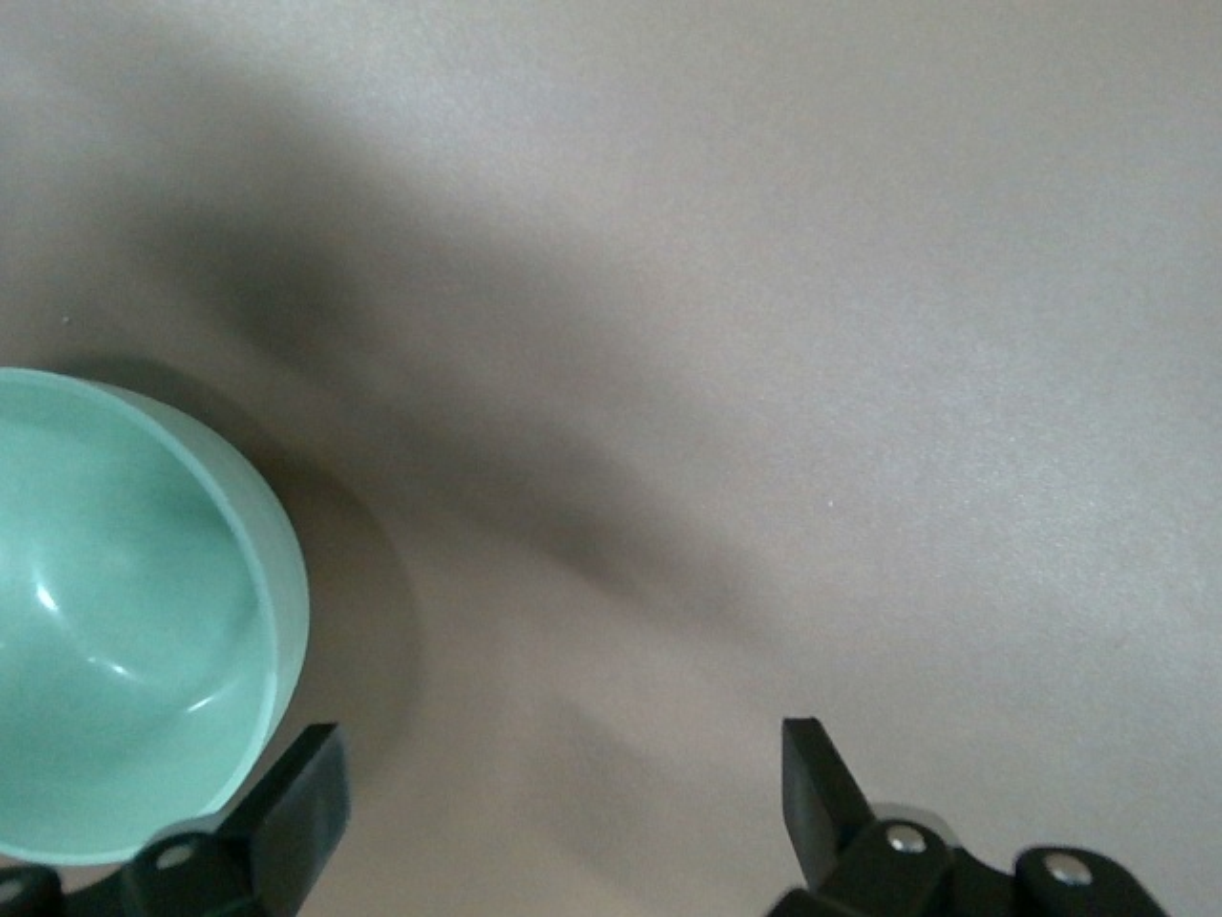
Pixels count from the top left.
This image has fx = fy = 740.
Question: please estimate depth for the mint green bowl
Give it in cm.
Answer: 23.6

